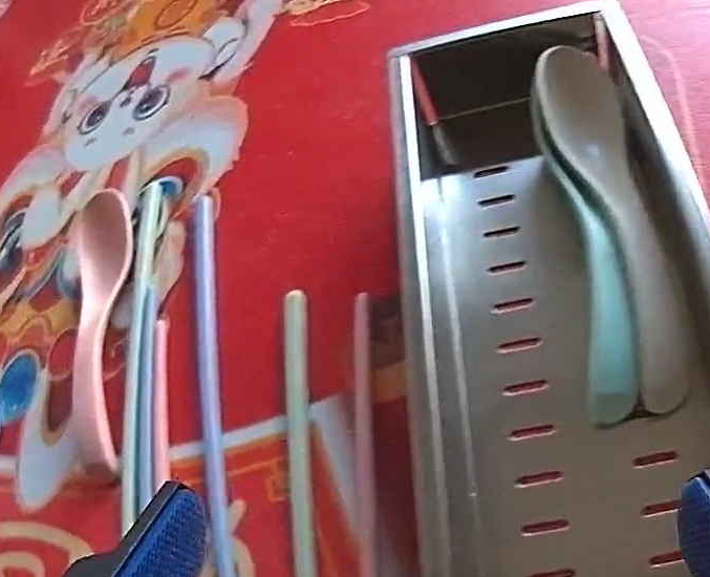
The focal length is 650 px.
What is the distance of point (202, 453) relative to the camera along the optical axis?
24.3 cm

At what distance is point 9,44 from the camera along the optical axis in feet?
1.885

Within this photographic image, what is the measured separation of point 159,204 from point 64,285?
0.070 m

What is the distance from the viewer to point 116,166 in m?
0.365

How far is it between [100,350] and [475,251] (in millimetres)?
174

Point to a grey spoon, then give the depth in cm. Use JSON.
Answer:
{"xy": [605, 147], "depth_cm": 22.5}

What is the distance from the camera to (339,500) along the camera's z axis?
21.3 centimetres

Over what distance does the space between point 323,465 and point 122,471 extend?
9.3 centimetres

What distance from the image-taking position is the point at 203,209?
0.302m

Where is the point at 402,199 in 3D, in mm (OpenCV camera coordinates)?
(15, -30, 216)

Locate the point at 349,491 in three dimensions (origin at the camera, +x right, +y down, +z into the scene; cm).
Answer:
(-0.3, 6.9, 21.4)

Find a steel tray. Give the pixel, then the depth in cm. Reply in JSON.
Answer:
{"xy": [447, 463], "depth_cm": 17.2}

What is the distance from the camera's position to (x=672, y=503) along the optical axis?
0.561 ft

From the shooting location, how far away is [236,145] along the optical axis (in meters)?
0.330

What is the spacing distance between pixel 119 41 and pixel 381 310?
1.156ft

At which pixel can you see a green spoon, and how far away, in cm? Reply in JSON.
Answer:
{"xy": [605, 315], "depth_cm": 18.9}

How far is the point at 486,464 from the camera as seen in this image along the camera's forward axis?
7.80 inches

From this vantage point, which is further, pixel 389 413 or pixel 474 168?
pixel 474 168

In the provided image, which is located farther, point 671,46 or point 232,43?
point 232,43

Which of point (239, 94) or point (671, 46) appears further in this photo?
point (239, 94)
